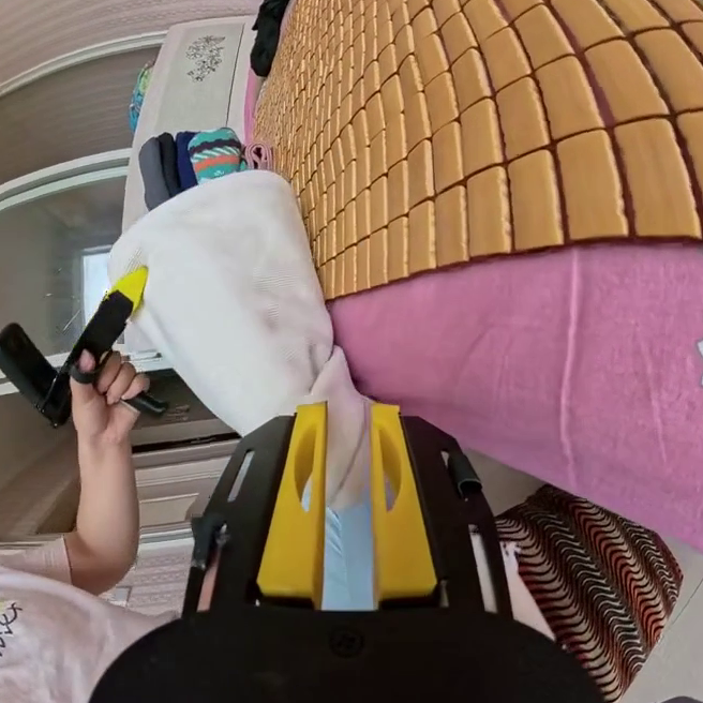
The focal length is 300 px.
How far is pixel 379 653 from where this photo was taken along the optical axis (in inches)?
1.33

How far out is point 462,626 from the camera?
0.037m

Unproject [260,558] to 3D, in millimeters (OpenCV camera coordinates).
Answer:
(-21, 47, 56)

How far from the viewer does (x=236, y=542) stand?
0.192ft

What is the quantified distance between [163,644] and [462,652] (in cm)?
5.5

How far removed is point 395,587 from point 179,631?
46 mm

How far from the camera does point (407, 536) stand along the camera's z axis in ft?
0.206

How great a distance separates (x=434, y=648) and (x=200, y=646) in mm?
43

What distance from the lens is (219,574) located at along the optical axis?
5.1cm

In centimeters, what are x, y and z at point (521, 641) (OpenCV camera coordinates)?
(3.3, 5.1, 3.3)

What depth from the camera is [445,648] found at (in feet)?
0.110

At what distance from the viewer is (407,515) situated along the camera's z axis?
0.225ft

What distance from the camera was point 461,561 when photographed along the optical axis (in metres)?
0.055

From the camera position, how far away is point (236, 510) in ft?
0.221

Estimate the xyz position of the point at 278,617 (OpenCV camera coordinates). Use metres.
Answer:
(-0.013, 0.047, 0.039)
